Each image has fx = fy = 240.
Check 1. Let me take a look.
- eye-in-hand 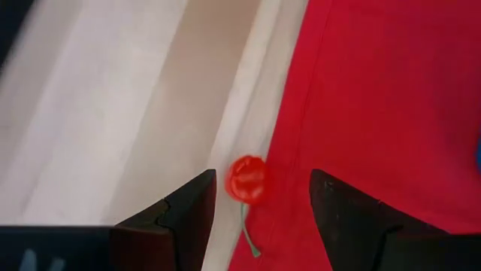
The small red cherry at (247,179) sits 12.3 cm from the camera.
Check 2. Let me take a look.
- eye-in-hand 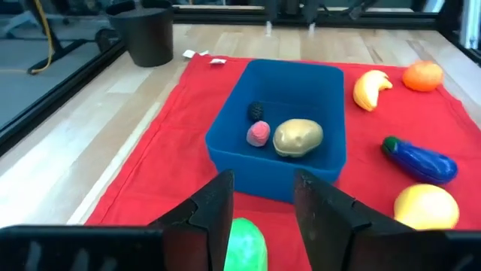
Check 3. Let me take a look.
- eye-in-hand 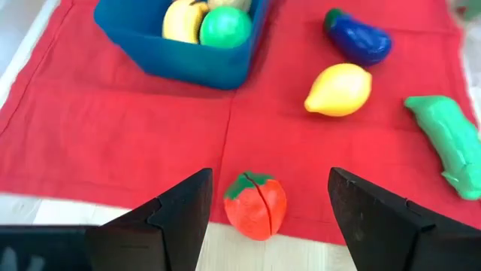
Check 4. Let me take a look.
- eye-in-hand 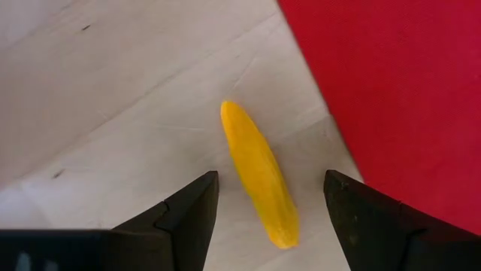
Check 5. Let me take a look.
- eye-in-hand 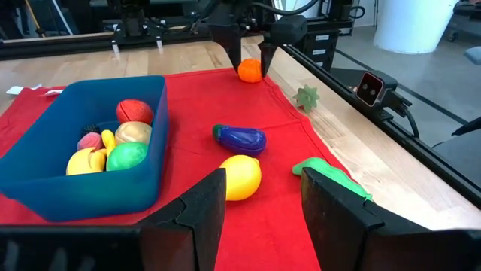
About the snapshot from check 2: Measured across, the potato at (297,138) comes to 5.5 cm.
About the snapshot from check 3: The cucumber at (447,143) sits 19.3 cm from the camera.
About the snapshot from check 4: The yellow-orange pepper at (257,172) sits 9.8 cm from the camera.
